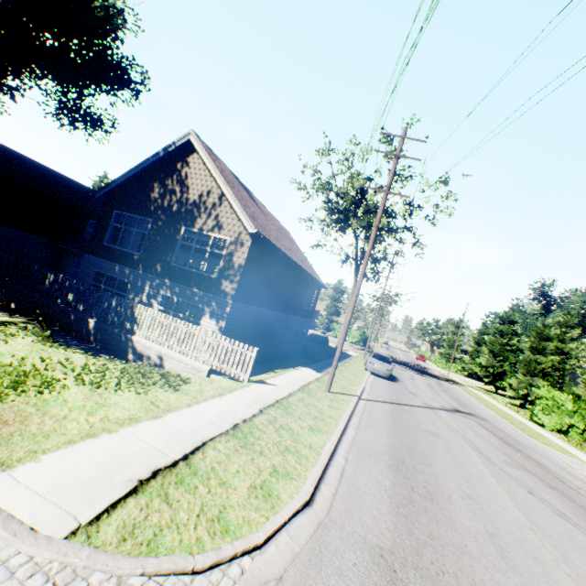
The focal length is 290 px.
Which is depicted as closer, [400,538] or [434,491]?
[400,538]

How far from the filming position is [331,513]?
4.83m

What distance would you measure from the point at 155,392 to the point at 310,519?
477cm

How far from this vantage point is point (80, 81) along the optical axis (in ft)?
82.1

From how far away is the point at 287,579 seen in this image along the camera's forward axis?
3381mm

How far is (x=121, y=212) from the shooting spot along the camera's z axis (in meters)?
16.6

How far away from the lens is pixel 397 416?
12.3 meters

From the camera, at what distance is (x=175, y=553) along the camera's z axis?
3.18m

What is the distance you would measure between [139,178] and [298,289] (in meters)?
12.2

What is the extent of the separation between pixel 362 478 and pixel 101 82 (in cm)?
3430

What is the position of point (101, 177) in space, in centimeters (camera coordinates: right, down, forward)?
(-2977, -1797, 4547)

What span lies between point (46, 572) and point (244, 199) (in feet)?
50.8

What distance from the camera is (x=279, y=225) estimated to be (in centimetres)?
2567

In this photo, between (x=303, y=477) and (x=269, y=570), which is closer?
(x=269, y=570)

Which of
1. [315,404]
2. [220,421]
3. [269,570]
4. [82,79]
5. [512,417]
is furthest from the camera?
[82,79]

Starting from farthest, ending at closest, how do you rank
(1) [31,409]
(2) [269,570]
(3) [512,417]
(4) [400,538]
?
(3) [512,417]
(1) [31,409]
(4) [400,538]
(2) [269,570]

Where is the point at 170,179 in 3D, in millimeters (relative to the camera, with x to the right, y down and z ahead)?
(-6620, -6173, 15867)

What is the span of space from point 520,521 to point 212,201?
51.3 ft

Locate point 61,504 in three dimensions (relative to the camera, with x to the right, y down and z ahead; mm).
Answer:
(-2638, 2419, 3344)

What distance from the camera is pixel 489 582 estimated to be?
4340 millimetres

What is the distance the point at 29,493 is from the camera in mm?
3365

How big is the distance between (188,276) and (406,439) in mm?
11700
